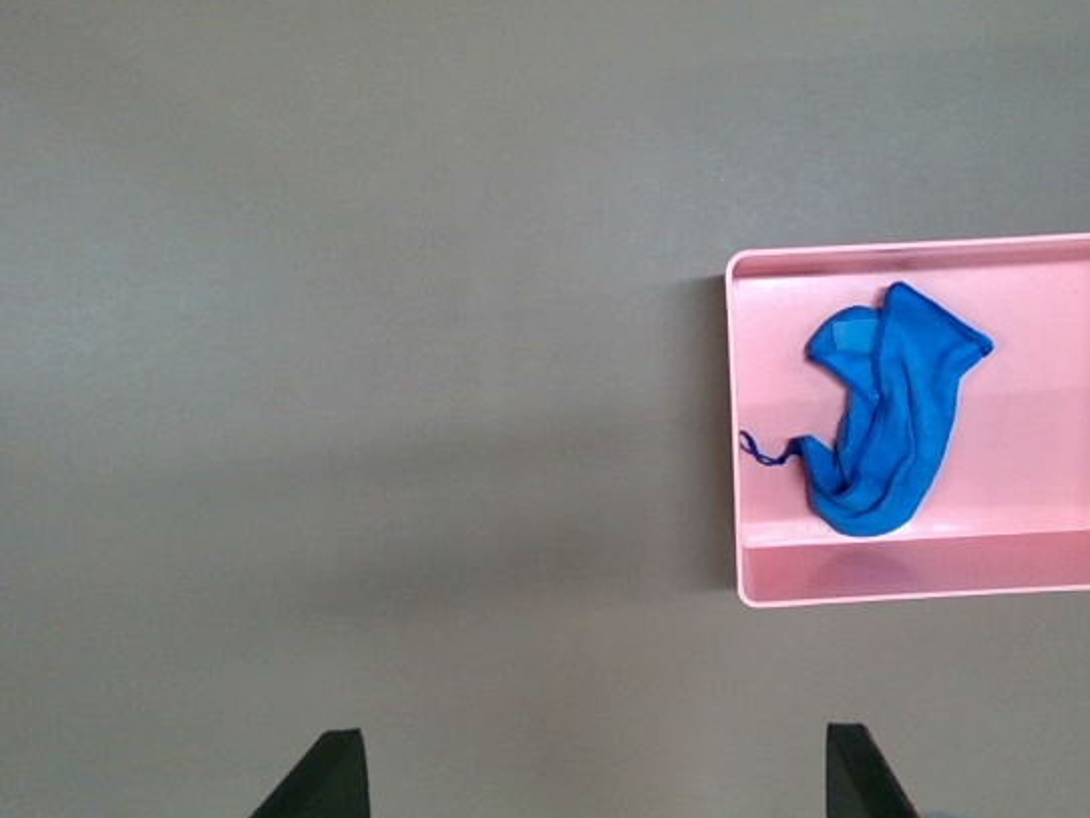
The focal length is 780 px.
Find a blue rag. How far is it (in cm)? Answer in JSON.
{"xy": [899, 358], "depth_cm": 57.8}
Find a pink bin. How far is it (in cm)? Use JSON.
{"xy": [1074, 479], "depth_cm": 62.1}
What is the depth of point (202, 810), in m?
0.689
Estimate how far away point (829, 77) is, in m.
0.565
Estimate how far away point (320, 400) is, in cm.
61.5
